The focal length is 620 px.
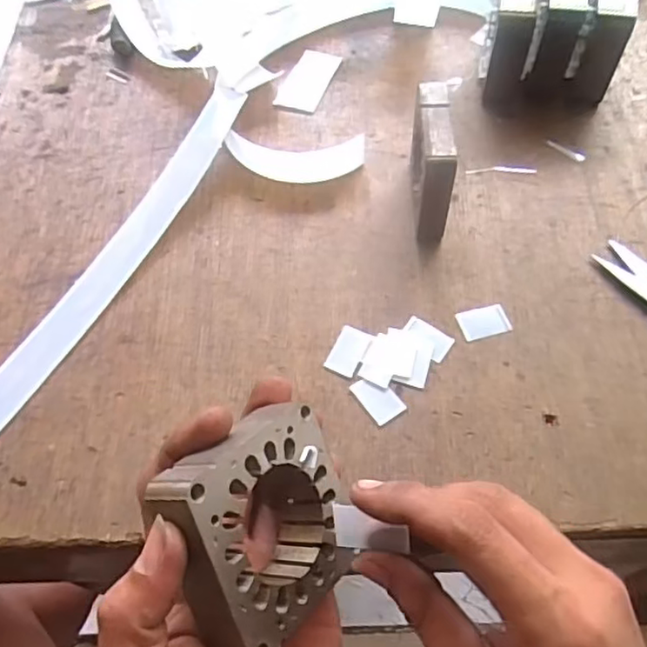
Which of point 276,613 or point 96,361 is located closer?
point 276,613

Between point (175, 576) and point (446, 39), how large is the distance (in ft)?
1.588

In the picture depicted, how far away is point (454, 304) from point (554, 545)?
0.198m

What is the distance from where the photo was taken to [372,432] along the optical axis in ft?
1.179

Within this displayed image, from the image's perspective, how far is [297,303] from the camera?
40.5 cm

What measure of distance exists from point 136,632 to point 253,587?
0.042 m

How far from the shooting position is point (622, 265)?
1.339 ft

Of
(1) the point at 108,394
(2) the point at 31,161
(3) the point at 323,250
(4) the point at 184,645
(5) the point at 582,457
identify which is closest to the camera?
(4) the point at 184,645

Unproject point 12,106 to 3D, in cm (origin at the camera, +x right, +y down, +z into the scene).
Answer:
(-25.3, -17.7, 50.6)

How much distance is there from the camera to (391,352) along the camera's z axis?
38.1cm

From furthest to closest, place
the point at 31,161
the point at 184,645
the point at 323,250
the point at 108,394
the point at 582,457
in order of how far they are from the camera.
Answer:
the point at 31,161
the point at 323,250
the point at 108,394
the point at 582,457
the point at 184,645

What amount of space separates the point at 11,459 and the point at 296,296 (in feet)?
0.643

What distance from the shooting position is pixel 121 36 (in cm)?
52.3

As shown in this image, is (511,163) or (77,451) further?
(511,163)

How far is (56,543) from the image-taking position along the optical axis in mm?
338

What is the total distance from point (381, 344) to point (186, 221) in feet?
0.551

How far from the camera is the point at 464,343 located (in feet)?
1.263

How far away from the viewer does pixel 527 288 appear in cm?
40.4

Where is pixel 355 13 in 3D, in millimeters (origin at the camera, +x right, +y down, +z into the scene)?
(28, -278, 556)

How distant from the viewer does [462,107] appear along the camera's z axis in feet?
1.604

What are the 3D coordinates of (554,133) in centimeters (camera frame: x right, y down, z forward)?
(17.7, -14.5, 47.5)

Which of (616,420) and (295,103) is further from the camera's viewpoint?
(295,103)

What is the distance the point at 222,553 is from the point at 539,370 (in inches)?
9.28
